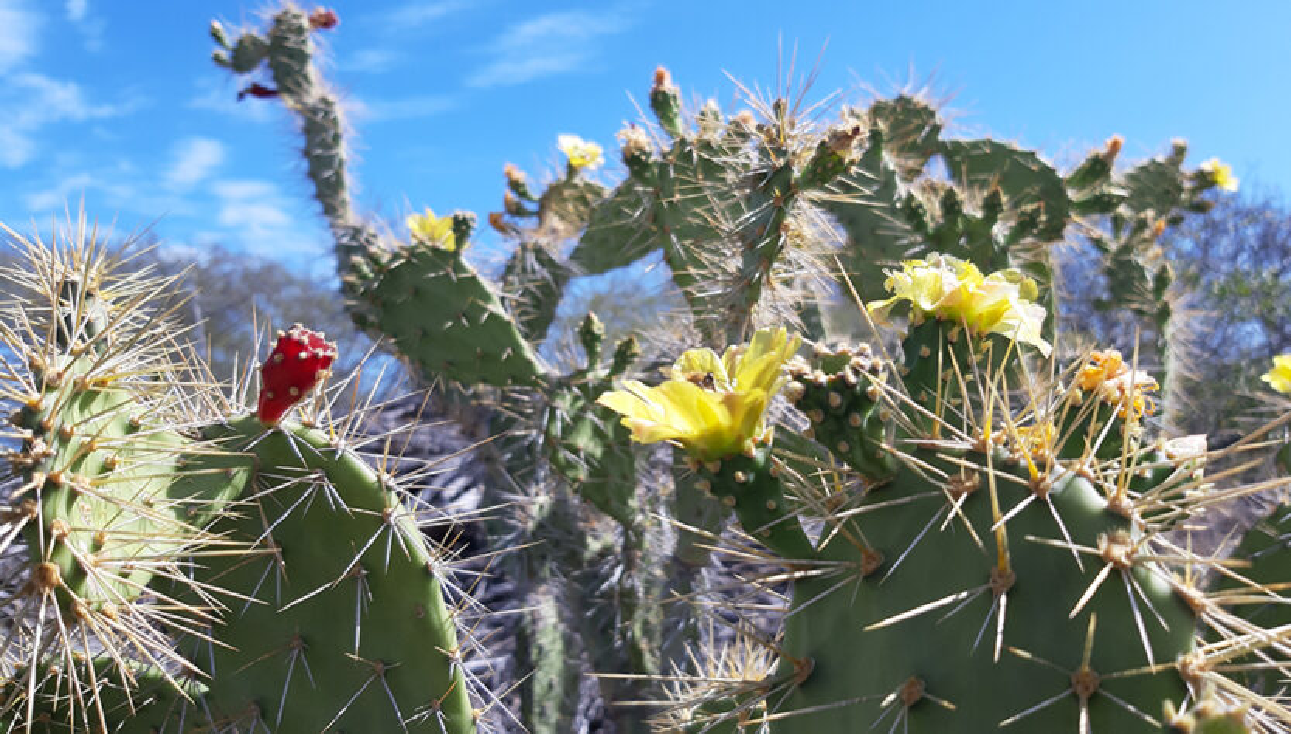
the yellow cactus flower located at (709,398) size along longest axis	6 centimeters
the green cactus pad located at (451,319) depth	107 centimeters
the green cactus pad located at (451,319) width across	9 centimeters
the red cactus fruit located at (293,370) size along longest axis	5 centimeters
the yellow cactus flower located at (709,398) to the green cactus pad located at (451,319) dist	66 centimeters
